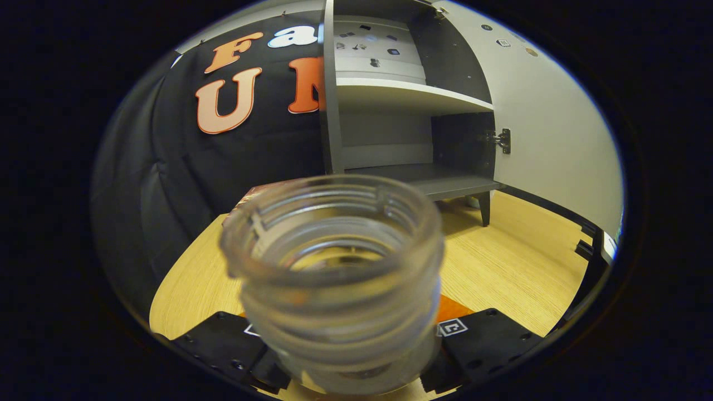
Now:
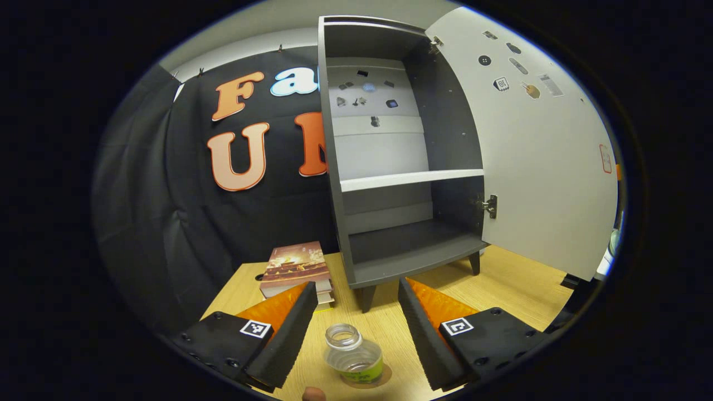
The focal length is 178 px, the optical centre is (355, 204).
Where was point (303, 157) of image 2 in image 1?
[294, 96]
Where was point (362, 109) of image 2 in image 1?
[362, 53]
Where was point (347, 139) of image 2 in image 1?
[345, 74]
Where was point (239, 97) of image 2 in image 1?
[235, 51]
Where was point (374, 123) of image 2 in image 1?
[374, 64]
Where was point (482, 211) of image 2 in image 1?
[493, 146]
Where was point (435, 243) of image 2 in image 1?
[441, 177]
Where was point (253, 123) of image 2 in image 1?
[245, 69]
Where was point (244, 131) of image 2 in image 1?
[235, 77]
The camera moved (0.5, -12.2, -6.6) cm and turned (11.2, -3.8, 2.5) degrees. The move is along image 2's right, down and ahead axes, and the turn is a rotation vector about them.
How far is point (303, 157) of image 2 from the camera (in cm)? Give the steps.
Same point in image 1: (294, 96)
Lens distortion: too large to triangulate
Depth by eye ≈ 69.0 cm
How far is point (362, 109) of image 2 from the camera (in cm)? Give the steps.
Same point in image 1: (362, 53)
Lens distortion: too large to triangulate
Depth by eye ≈ 55.4 cm
